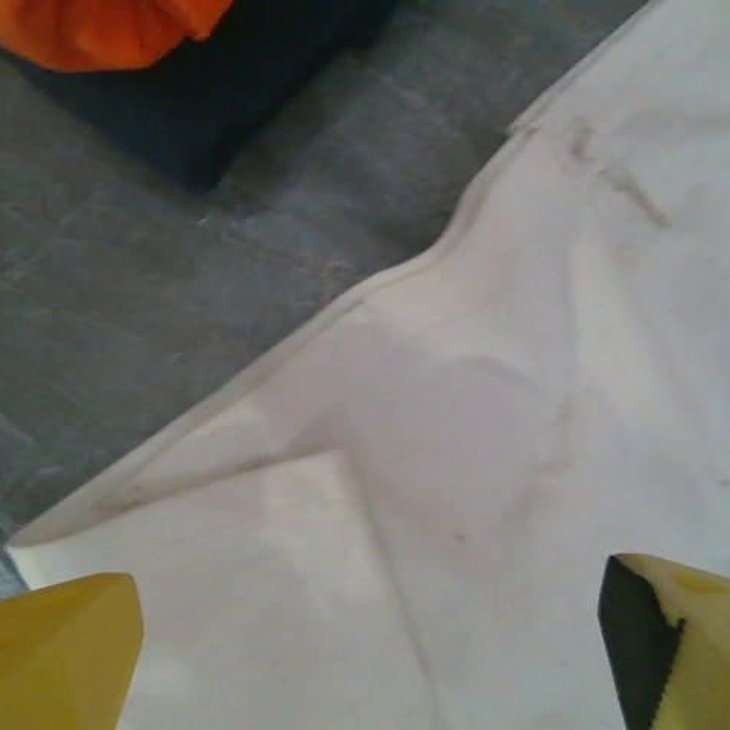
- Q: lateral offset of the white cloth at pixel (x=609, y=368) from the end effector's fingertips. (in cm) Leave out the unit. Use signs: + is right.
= 8.0
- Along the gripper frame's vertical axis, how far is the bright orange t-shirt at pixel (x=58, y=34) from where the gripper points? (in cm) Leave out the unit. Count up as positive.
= 8.1
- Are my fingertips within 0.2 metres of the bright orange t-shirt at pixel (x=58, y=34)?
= yes
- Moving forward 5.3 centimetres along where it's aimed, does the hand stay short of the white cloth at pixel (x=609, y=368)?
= yes
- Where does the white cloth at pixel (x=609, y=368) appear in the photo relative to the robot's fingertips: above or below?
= above
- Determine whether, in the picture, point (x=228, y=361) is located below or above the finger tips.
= above
